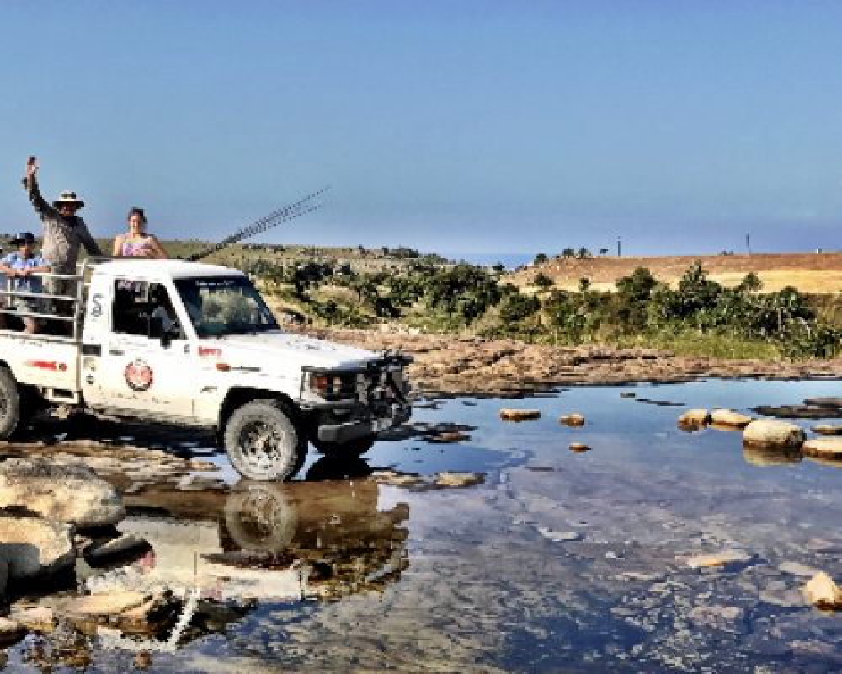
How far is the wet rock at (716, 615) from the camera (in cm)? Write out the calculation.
Endpoints: (689, 614), (742, 619)
Real span ≈ 35.4 cm
Span in pixels = √((742 − 689)² + (619 − 614)²) = 53 px
Focal length ≈ 1090 px
Distance from the camera = focal length × real span ÷ span in pixels = 1090 × 35.4 ÷ 53 = 728.0 cm
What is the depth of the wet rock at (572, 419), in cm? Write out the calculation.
Endpoints: (559, 420), (585, 419)
Real span ≈ 36.9 cm
Span in pixels = √((585 − 559)² + (420 − 419)²) = 26 px
Distance from the camera = focal length × real span ÷ span in pixels = 1090 × 36.9 ÷ 26 = 1547.0 cm
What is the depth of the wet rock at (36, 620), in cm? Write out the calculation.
Endpoints: (11, 616), (55, 620)
Real span ≈ 27.7 cm
Span in pixels = √((55 − 11)² + (620 − 616)²) = 44 px
Distance from the camera = focal length × real span ÷ span in pixels = 1090 × 27.7 ÷ 44 = 686.2 cm
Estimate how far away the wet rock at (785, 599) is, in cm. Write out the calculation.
Endpoints: (759, 597), (803, 598)
Real span ≈ 30.7 cm
Span in pixels = √((803 − 759)² + (598 − 597)²) = 44 px
Distance from the camera = focal length × real span ÷ span in pixels = 1090 × 30.7 ÷ 44 = 760.5 cm
